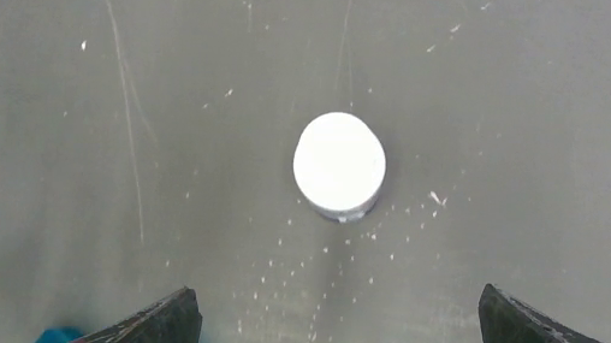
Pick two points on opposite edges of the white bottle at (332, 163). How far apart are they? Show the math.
True span ~ 5.0 cm
Opposite edges: (295, 149), (383, 182)
Span in the image = sqrt((383 - 295)**2 + (182 - 149)**2) = 94 px
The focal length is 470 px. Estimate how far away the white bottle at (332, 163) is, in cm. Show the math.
Distance = focal length * true span / span in the image = 470 * 5.0 / 94 = 25.0 cm
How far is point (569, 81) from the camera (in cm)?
32.5
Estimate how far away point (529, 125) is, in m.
0.322
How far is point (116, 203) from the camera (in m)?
0.323
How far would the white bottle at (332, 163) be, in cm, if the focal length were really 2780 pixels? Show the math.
Distance = focal length * true span / span in the image = 2780 * 5.0 / 94 = 147.9 cm
